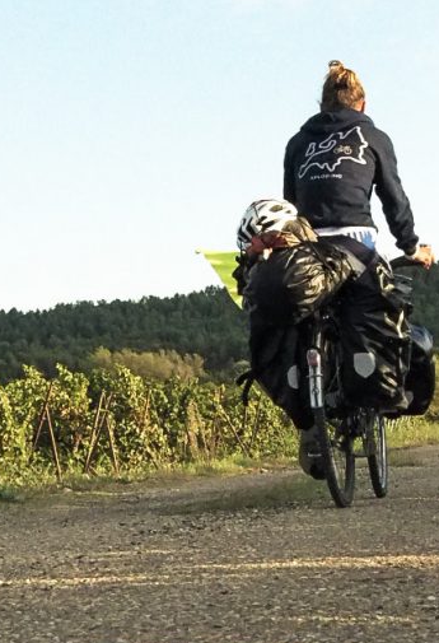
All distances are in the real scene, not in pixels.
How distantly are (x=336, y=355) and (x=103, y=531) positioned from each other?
11.8 ft

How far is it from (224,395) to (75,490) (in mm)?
26905

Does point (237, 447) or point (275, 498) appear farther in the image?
point (237, 447)

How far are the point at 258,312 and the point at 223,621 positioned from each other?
9.55 ft

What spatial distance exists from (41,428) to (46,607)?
28.9 meters

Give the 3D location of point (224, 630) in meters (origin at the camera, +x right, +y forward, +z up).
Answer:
(0.02, 5.34, -1.16)

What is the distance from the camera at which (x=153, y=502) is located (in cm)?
1702

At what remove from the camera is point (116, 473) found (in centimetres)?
2988

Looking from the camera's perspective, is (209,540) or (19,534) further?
(19,534)

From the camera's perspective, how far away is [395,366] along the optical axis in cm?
862

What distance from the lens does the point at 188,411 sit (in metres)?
43.4

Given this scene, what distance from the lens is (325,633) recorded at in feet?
17.0

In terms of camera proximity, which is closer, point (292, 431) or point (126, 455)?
point (126, 455)

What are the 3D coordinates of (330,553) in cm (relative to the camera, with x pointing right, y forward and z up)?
(61, 787, -128)

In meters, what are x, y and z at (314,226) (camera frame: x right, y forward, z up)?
(0.58, 8.64, 0.59)

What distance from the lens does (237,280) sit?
849 centimetres

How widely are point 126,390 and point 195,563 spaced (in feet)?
107

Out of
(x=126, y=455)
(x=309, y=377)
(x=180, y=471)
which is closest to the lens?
(x=309, y=377)

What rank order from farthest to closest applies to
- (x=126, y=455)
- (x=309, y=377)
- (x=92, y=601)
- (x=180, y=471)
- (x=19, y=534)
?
(x=126, y=455)
(x=180, y=471)
(x=19, y=534)
(x=309, y=377)
(x=92, y=601)

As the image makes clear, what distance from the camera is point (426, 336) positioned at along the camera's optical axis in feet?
29.4

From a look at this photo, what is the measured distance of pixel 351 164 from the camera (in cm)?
865

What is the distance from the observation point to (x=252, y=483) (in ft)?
72.3

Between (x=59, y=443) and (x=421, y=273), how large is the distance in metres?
29.4
